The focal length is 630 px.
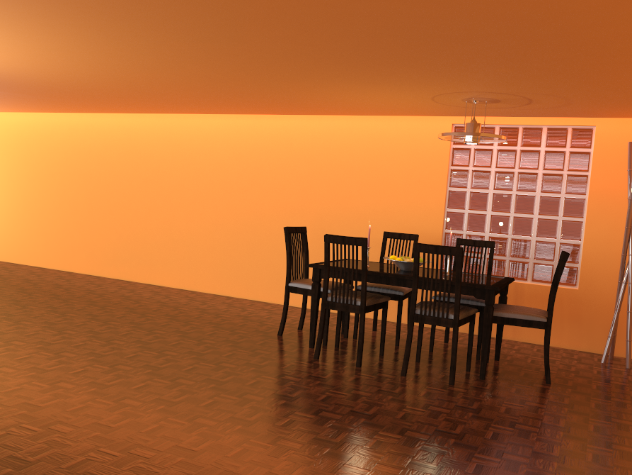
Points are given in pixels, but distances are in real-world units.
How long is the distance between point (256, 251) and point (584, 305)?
2914 mm

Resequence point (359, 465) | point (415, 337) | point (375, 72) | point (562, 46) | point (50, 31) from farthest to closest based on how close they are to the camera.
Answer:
point (415, 337) > point (375, 72) > point (50, 31) > point (562, 46) > point (359, 465)

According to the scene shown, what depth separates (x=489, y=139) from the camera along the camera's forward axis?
4.03 metres

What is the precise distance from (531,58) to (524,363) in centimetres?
224

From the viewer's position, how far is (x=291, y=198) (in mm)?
5867

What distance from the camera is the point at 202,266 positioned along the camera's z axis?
6.30 m

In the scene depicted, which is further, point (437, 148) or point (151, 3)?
point (437, 148)

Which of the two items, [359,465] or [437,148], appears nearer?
[359,465]

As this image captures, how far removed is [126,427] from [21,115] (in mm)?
5831

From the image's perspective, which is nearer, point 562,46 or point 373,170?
point 562,46

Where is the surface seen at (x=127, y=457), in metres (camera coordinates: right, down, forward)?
(-0.71, 0.82, 2.31)

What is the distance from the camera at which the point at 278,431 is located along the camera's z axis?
8.85ft

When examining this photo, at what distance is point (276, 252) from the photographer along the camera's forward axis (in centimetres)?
595

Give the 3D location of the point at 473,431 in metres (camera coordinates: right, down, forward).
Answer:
(0.72, 0.89, 2.89)

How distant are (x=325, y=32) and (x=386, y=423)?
69.5 inches

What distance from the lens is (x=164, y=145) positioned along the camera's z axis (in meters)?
6.46

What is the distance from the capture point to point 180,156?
20.9 ft

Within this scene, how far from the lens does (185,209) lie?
6.37m

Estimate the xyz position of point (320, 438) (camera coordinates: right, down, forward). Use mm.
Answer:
(18, 854, 2653)

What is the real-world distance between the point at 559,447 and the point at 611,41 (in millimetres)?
1720

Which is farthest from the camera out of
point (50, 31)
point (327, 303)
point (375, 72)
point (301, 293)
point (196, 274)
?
point (196, 274)

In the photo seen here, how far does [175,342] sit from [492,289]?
2050 mm

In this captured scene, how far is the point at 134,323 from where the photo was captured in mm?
4618
